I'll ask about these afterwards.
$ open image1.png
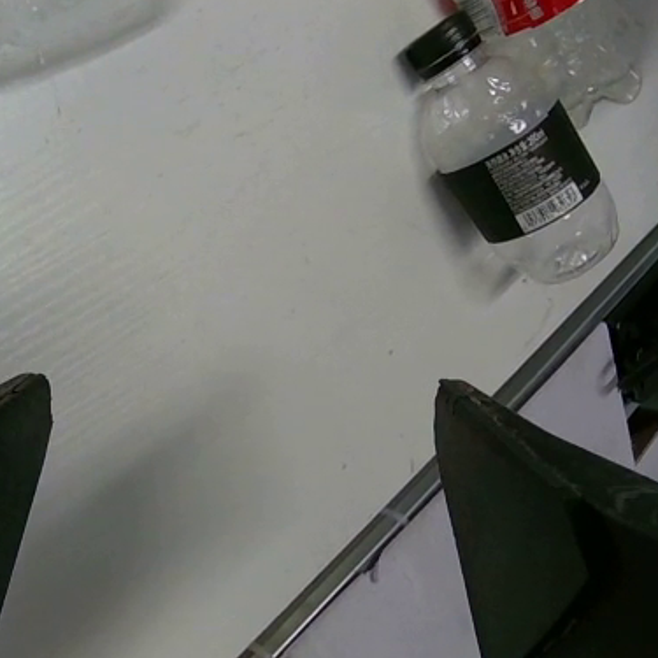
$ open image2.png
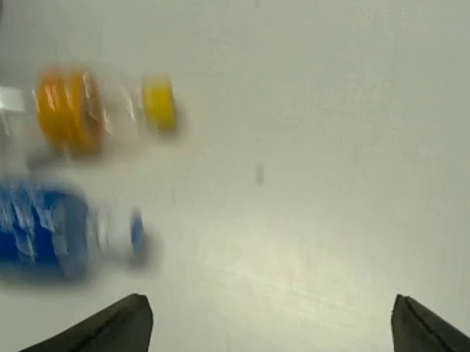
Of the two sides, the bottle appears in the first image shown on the right.
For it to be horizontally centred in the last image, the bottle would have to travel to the right.
